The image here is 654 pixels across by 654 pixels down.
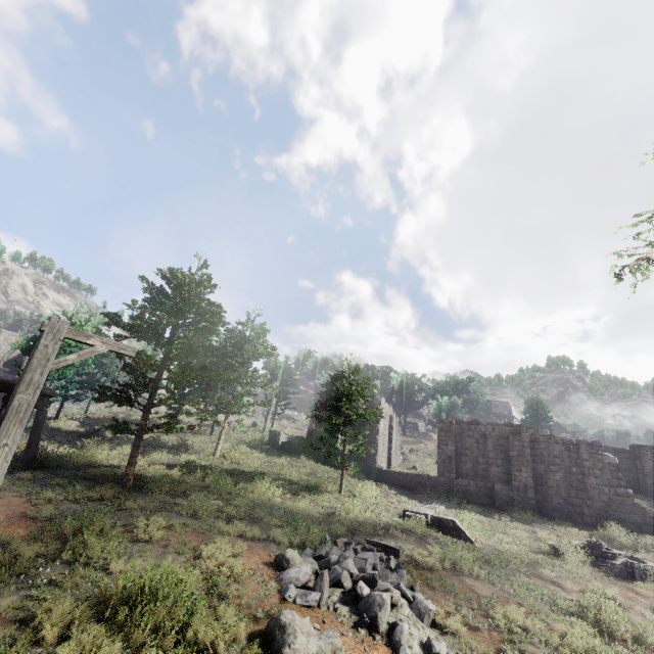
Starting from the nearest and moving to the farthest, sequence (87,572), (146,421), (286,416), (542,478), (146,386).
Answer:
(87,572), (146,386), (146,421), (542,478), (286,416)

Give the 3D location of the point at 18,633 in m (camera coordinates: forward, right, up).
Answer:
(4.98, -4.69, -4.66)

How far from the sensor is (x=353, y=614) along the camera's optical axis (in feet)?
23.2

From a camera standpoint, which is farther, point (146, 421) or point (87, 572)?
point (146, 421)

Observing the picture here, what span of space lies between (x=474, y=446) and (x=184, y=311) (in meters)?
22.8

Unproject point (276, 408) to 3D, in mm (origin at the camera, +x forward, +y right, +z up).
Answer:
(43500, -6729, -10807)

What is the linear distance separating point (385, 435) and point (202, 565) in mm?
25928

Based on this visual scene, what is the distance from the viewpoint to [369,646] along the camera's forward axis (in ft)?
20.6

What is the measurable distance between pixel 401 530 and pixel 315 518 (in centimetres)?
371

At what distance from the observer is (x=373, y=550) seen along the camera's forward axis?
10898mm

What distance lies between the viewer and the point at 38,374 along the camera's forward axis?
545 centimetres

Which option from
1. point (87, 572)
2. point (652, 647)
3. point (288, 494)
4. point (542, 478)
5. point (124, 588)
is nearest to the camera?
point (124, 588)

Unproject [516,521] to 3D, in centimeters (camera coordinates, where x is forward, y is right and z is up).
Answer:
(2014, 1168, -1199)

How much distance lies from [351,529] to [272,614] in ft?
24.3

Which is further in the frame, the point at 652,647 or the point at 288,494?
the point at 288,494

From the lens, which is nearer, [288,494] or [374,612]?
[374,612]

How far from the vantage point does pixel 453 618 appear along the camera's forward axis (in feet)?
26.9

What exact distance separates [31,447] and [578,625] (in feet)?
70.1

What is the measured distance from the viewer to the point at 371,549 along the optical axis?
1092cm

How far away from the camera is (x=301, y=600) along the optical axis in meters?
7.18

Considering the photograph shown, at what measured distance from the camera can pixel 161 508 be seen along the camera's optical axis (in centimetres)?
1154

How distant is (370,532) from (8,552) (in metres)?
11.0

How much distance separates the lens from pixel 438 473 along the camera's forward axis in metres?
25.4
